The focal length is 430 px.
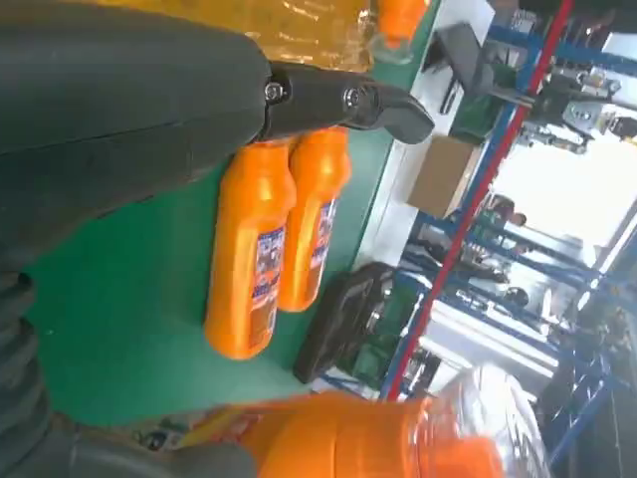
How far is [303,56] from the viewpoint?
0.456 metres

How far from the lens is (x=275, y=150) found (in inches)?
15.64

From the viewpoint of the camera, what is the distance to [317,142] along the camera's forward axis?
470 millimetres

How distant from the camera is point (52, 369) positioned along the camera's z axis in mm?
337

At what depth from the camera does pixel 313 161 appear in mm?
470
